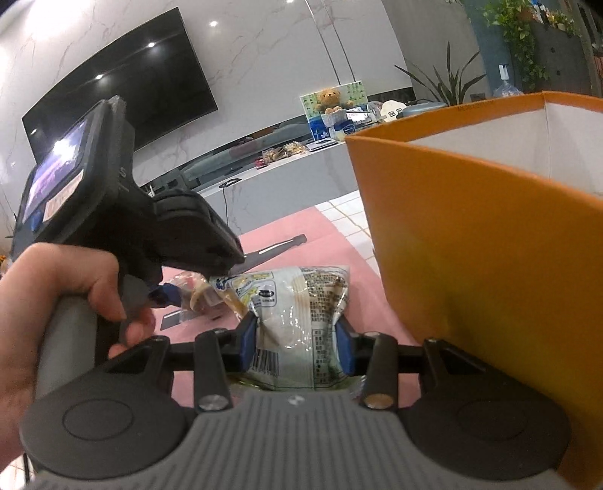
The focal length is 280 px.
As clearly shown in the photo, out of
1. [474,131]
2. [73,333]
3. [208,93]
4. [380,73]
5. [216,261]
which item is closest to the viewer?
[73,333]

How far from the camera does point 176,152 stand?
4.509 feet

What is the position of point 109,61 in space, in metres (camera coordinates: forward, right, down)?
(0.978, -0.999, -1.015)

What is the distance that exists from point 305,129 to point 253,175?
455 mm

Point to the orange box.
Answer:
(471, 245)

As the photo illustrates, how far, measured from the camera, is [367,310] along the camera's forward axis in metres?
0.173

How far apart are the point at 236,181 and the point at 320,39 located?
94.2cm

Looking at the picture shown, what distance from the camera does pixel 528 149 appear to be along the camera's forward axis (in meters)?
0.134

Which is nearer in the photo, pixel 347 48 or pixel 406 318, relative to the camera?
pixel 406 318

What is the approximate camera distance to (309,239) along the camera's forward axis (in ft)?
0.917

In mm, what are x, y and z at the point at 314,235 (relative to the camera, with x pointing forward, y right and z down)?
(286, 16, -18)

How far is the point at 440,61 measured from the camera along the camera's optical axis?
4.487 ft

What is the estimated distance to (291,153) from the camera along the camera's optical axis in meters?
1.408

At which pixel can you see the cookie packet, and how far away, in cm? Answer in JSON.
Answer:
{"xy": [196, 298], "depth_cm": 20.8}

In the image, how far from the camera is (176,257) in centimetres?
15.9

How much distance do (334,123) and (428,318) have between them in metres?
1.413

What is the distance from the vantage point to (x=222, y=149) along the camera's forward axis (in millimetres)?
1437

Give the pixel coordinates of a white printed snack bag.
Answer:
[298,298]

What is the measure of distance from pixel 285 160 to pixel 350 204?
1090 mm

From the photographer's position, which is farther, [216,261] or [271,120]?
[271,120]
